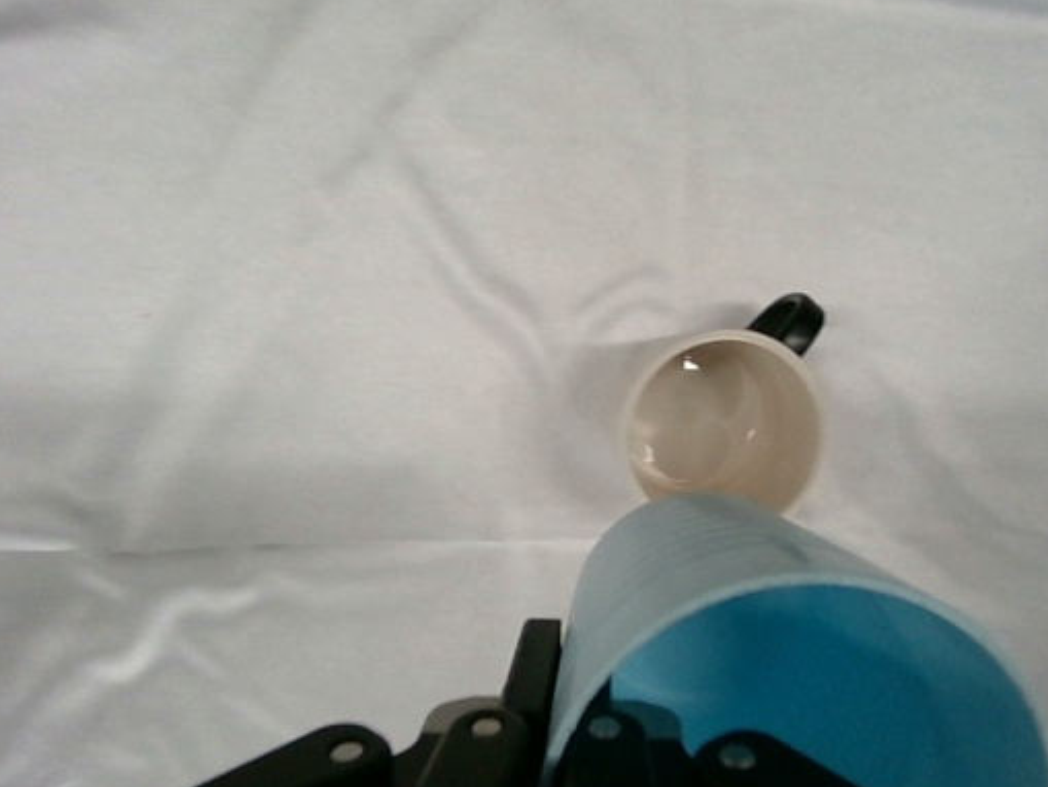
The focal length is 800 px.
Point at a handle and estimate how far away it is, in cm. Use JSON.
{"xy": [795, 318], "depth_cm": 41.8}
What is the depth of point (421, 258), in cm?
41.3
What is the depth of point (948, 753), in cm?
15.2
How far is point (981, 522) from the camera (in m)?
0.46
